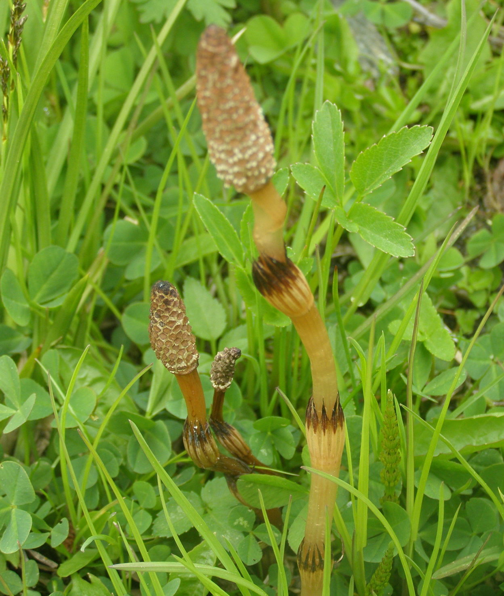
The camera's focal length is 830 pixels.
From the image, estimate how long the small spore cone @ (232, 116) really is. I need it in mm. 30 mm
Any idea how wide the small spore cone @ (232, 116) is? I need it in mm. 10 mm
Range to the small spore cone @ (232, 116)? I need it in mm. 145 mm
